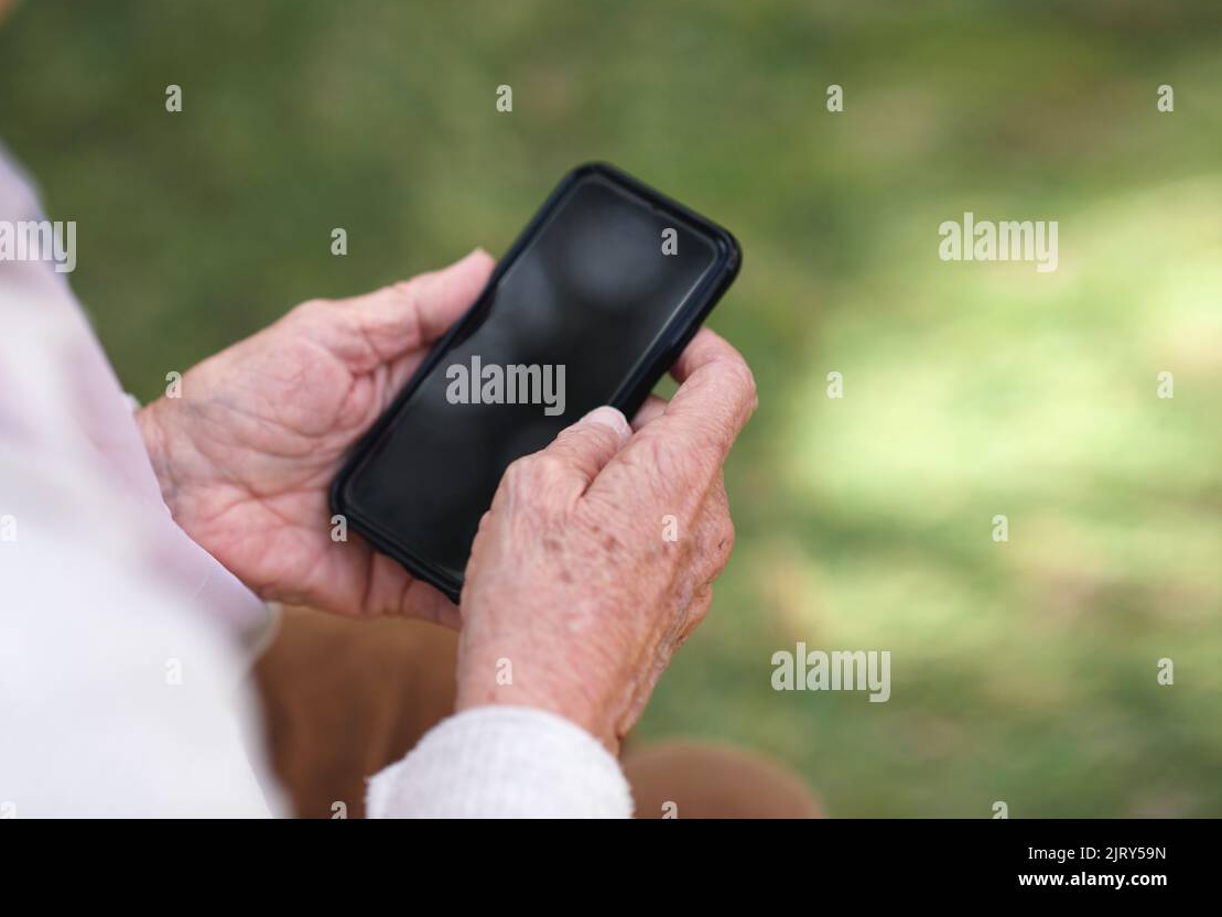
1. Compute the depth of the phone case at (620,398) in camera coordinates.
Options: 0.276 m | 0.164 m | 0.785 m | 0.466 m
0.466 m
